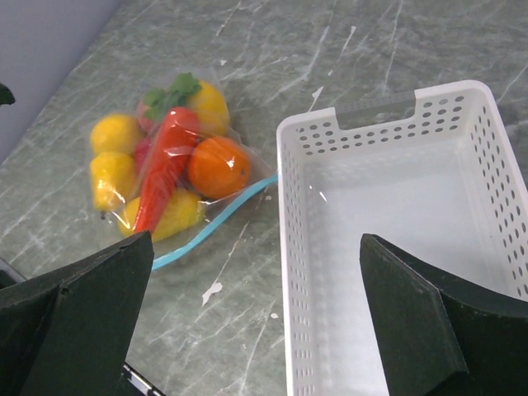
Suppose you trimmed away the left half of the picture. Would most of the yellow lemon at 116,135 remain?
No
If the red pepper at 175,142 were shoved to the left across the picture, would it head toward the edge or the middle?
The edge
